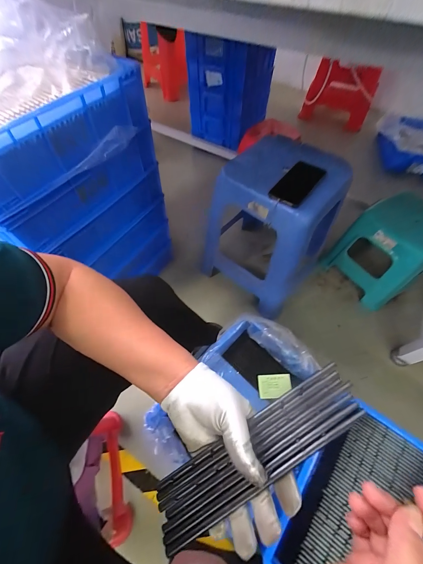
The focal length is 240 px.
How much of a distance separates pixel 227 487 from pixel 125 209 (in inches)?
23.95

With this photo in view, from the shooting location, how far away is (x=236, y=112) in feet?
3.657

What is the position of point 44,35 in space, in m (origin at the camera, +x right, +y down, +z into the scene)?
(-0.329, -0.485, 0.469)

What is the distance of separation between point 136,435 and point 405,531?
0.651 meters

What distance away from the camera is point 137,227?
698 mm

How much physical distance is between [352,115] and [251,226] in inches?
47.20

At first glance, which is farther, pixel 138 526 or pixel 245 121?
pixel 245 121

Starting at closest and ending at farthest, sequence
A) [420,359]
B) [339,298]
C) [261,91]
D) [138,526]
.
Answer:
[138,526] → [420,359] → [339,298] → [261,91]

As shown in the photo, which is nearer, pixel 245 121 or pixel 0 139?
pixel 0 139

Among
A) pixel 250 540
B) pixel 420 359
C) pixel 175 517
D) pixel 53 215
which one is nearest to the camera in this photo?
pixel 250 540

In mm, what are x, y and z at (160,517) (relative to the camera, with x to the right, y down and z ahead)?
(-123, 569, 577)

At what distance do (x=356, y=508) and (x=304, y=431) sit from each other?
63mm

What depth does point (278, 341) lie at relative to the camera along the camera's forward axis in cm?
69.4

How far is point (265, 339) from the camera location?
0.715 metres

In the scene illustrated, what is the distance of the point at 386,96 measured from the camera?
1445 mm

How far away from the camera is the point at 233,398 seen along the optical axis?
0.248 meters

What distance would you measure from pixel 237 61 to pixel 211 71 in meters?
0.157

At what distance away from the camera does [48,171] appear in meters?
0.441

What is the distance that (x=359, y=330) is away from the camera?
0.852 meters

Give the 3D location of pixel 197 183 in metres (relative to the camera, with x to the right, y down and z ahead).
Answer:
(-0.069, -0.485, 1.173)

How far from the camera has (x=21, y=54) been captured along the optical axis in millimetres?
442

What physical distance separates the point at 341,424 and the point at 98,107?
638mm
